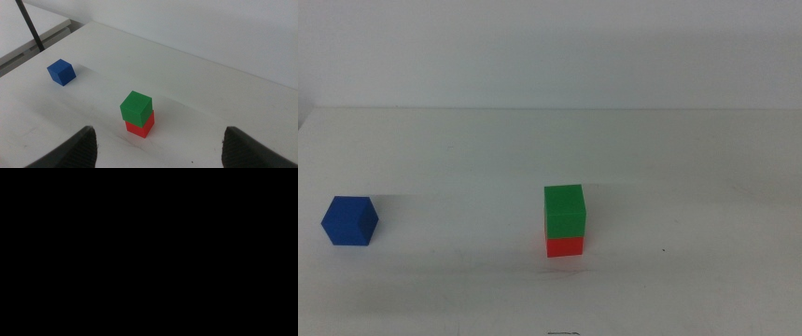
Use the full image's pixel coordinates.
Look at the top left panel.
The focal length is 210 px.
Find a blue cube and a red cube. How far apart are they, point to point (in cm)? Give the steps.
Blue cube: pixel (61, 71), depth ~ 59.0 cm
Red cube: pixel (143, 131), depth ~ 48.2 cm
Offset in the image plane ~ 27.2 cm
Depth offset = 59.0 - 48.2 = 10.8 cm
Total distance = sqrt(offset in the image plane**2 + depth offset**2) = sqrt(27.2**2 + 10.8**2) = 29.3 cm
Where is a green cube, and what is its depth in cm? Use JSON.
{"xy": [136, 106], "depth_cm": 44.3}
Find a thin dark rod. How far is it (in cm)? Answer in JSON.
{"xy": [30, 24], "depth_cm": 73.4}
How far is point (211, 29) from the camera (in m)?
0.61
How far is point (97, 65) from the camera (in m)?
0.69
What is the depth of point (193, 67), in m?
0.67
